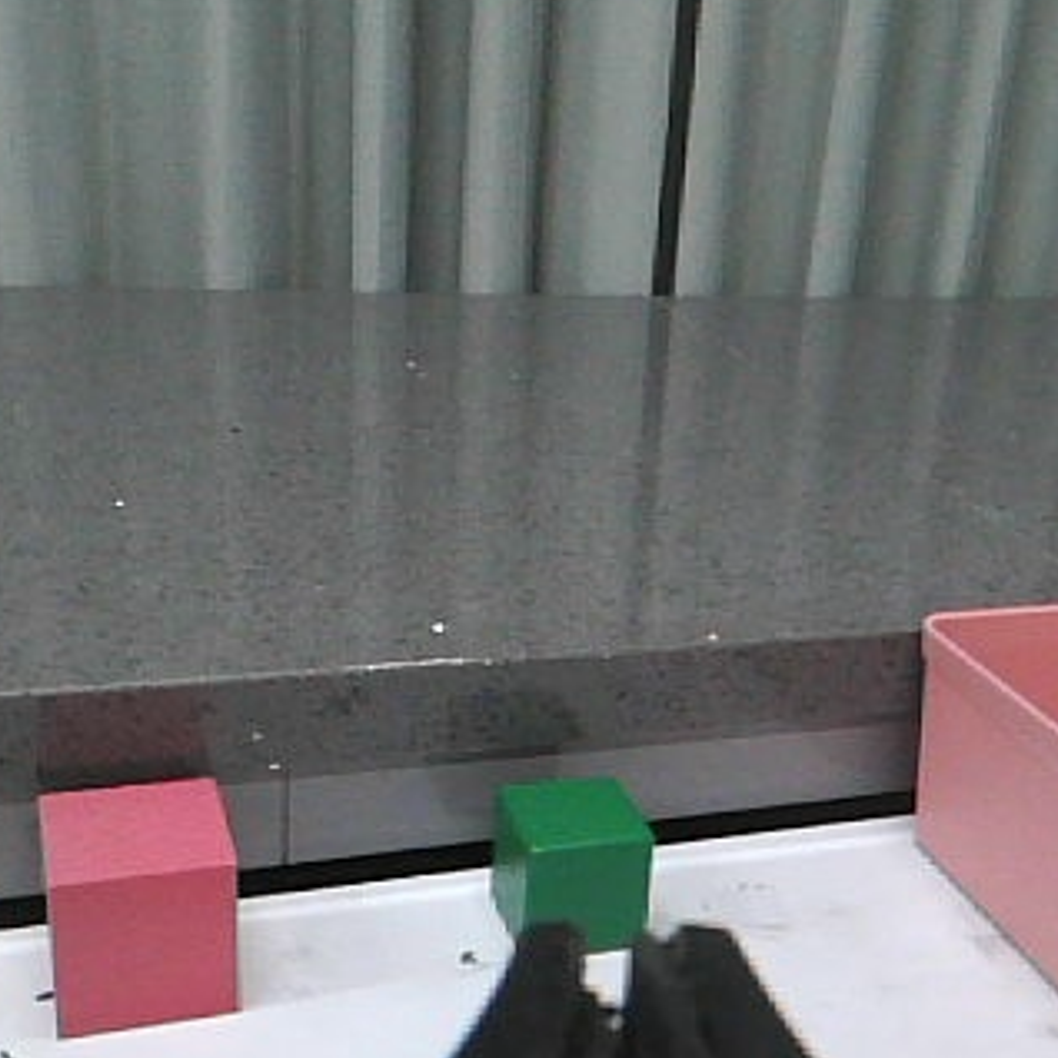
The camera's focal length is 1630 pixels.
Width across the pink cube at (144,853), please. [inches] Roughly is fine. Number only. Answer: 2
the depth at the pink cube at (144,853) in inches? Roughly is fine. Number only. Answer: 21
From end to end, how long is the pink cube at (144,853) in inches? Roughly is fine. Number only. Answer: 3
